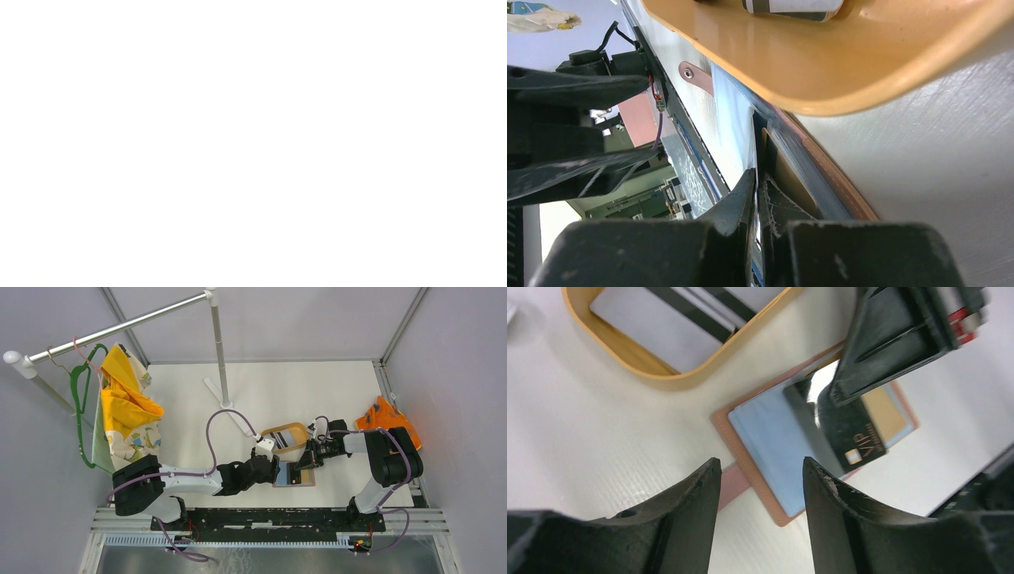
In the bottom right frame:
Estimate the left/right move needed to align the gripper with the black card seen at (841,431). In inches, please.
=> Just about 2.6 inches to the right.
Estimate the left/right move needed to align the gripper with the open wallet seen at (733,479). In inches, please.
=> Just about 0.9 inches to the left.
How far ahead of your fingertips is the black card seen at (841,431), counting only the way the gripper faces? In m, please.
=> Looks like 0.052 meters.
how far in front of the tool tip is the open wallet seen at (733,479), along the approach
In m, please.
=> Roughly 0.017 meters ahead of the tips.
